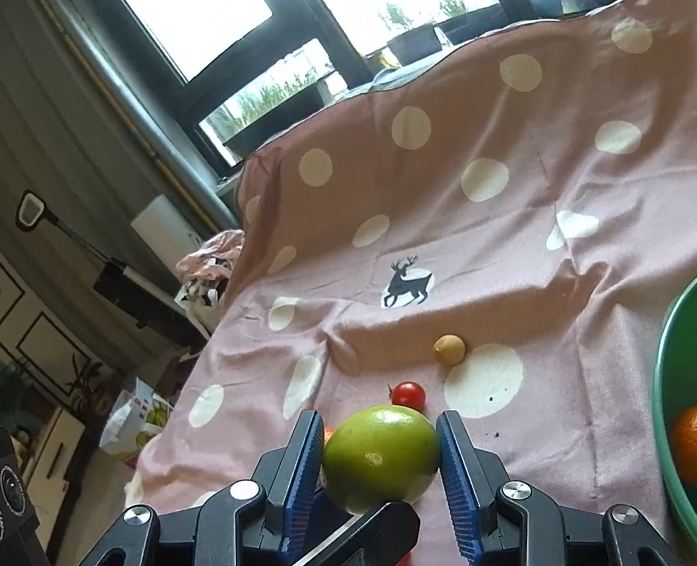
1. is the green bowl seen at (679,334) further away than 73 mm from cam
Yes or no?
yes
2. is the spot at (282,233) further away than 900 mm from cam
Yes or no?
no
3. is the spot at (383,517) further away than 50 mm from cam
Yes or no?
yes
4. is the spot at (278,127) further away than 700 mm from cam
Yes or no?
yes
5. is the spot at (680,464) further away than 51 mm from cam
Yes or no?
yes
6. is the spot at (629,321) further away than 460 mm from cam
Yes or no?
no
